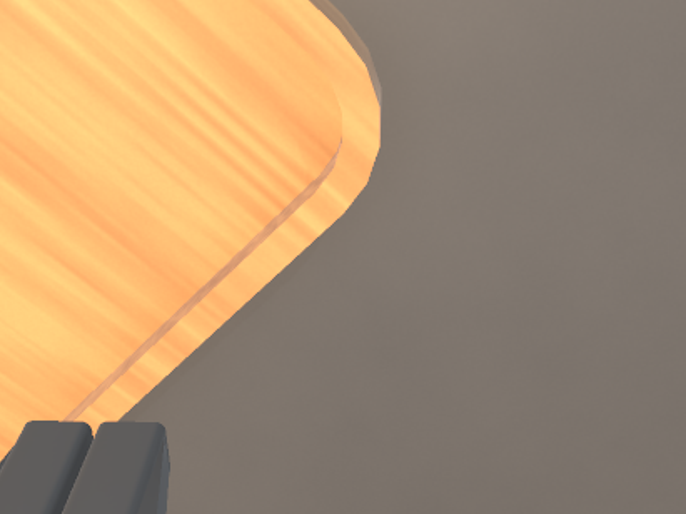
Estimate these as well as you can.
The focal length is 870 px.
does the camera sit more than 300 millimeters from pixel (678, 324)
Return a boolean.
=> false
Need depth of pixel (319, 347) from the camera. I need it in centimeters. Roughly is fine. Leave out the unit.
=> 20
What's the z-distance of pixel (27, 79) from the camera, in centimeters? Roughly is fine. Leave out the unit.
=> 17
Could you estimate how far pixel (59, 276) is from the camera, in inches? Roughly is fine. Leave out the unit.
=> 8
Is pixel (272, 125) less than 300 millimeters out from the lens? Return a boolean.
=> true
